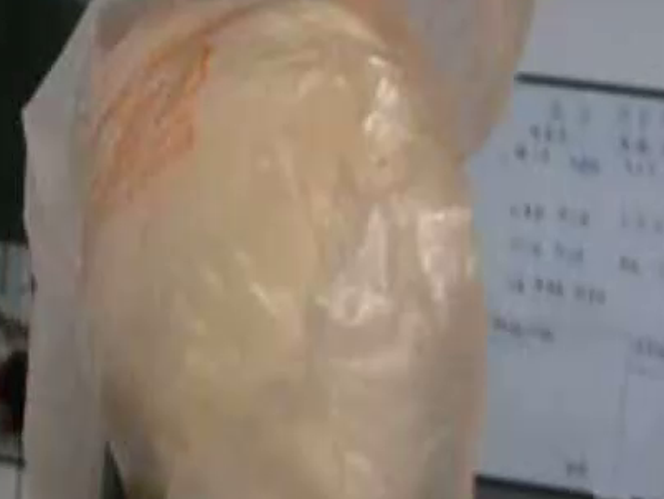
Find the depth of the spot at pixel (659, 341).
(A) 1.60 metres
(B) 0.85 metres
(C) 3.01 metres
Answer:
C
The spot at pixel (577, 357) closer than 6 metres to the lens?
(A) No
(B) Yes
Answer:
B
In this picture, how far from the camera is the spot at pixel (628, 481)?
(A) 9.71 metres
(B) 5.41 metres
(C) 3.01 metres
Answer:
C
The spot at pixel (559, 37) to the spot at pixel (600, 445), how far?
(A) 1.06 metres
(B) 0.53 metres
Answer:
A
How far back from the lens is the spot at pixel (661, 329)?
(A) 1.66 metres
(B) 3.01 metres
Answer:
B
